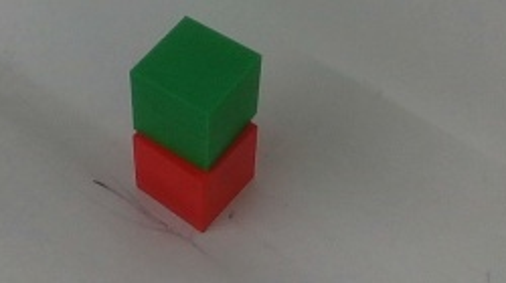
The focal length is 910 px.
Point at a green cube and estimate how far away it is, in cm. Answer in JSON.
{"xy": [195, 81], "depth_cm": 45.1}
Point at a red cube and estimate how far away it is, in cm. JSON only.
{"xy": [195, 193], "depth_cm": 49.1}
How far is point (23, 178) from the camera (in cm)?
53.9
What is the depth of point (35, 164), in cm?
54.7
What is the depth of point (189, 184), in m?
0.491
